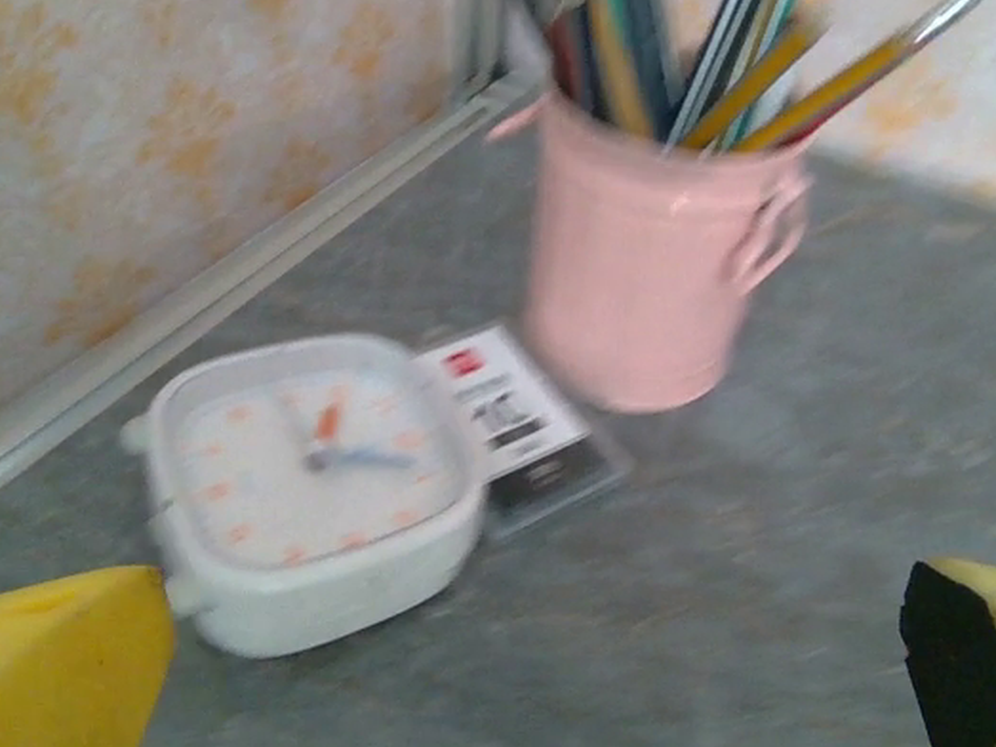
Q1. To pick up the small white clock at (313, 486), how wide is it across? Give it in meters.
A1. The small white clock at (313, 486): about 0.096 metres.

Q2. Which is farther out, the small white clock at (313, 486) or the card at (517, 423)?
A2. I'd go with the card.

